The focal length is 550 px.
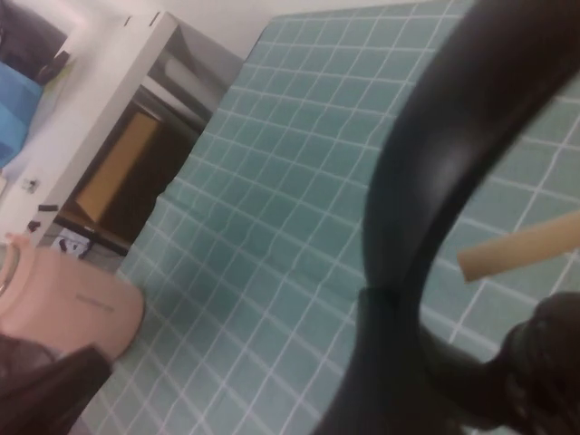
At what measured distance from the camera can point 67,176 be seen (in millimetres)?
818

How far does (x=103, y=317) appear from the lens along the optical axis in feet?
1.941

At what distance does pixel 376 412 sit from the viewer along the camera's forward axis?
0.073m

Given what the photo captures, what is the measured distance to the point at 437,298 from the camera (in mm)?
422

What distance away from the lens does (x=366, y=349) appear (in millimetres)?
90

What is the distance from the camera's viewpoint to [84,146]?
83.2 cm

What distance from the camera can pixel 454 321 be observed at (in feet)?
1.324

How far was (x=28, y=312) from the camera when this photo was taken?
0.518m
